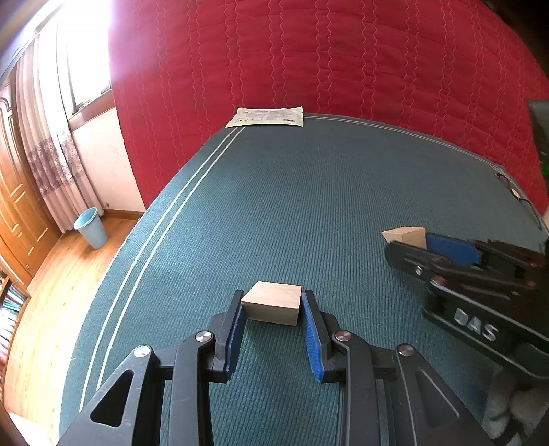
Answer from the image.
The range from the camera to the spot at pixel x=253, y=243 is 16.7 centimetres.
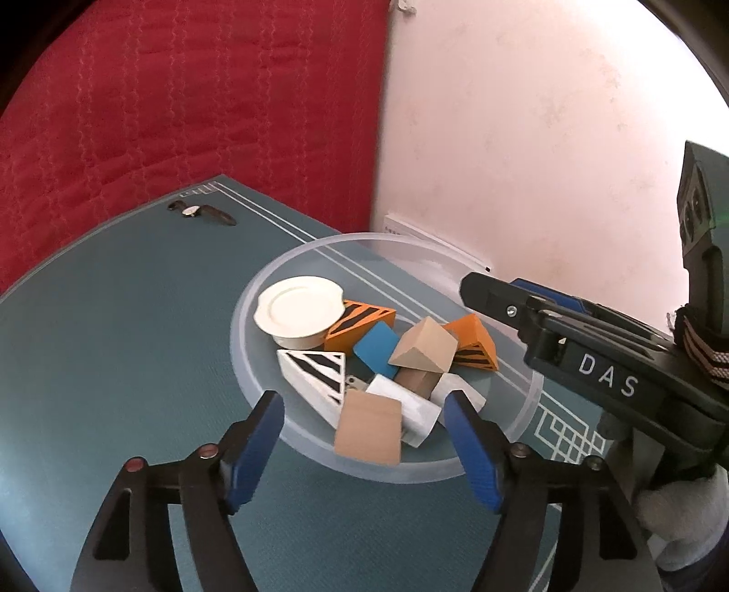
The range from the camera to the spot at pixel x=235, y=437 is 7.6 centimetres.
